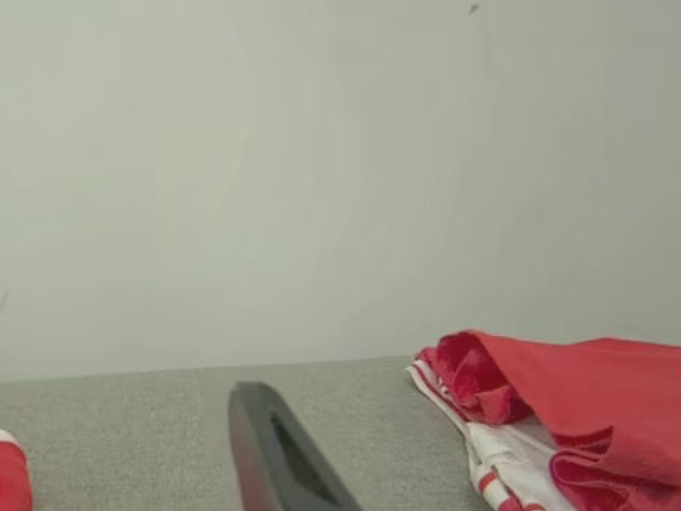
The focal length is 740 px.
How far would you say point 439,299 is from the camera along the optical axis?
694mm

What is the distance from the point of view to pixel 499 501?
0.318m

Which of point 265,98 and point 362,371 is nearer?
point 362,371

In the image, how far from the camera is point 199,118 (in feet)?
1.993

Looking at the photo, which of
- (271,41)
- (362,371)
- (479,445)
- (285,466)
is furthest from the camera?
(271,41)

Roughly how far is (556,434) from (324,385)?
0.155 metres

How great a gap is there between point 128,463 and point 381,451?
0.415ft

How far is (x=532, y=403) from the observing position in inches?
14.43

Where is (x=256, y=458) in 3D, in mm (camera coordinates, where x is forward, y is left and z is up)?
(94, 10, -26)

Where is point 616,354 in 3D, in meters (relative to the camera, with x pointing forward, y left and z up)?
(0.432, -0.137, -0.054)

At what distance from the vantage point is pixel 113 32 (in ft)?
1.893

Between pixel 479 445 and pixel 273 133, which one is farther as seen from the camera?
pixel 273 133

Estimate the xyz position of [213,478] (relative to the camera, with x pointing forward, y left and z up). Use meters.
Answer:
(0.338, 0.056, -0.104)

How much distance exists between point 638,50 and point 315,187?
25.6cm

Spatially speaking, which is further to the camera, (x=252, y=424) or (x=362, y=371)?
(x=362, y=371)

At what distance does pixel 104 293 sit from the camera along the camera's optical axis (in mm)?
622

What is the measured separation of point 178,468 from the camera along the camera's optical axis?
0.346 metres

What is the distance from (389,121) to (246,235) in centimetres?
14.0

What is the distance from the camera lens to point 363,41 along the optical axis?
2.051 feet

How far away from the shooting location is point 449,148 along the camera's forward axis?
66.3 centimetres

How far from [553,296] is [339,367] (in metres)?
0.286

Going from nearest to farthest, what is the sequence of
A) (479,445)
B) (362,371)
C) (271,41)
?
(479,445) < (362,371) < (271,41)

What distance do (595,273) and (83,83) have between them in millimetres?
458
